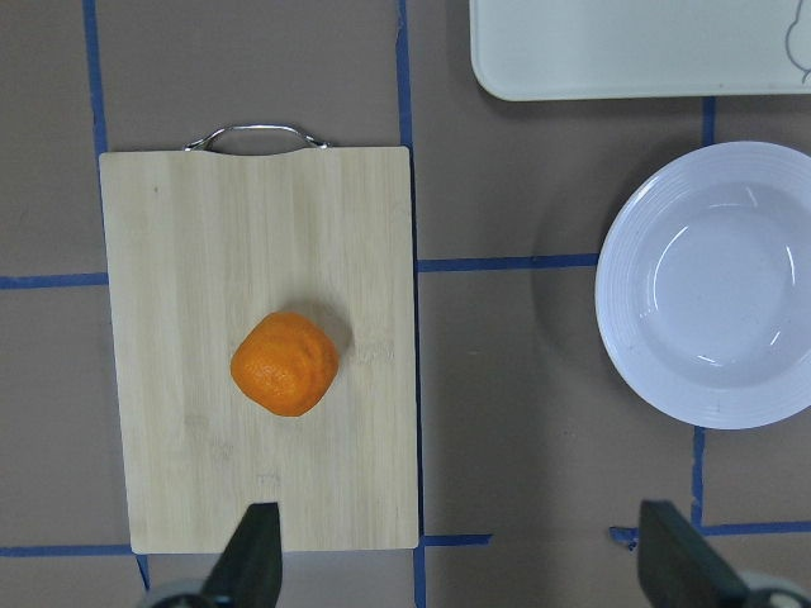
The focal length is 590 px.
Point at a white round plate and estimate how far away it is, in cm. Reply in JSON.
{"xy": [702, 291], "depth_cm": 46.5}
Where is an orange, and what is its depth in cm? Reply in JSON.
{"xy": [285, 361], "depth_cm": 40.8}
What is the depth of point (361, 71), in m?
0.436
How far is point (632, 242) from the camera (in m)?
0.436
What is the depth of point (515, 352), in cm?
47.6
